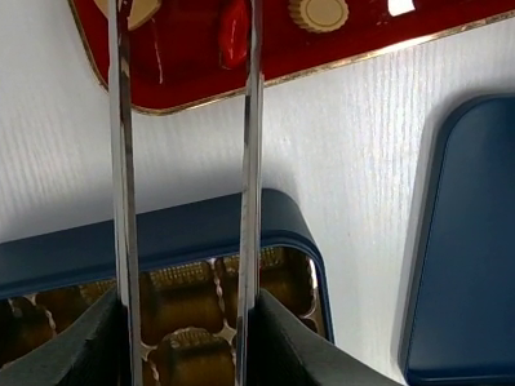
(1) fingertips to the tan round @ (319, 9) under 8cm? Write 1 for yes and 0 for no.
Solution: 0
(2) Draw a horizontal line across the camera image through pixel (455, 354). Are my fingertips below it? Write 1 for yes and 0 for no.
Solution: 0.
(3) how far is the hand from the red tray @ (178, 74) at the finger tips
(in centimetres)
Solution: Approximately 13cm.
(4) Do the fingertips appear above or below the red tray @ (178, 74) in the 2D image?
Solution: Below.
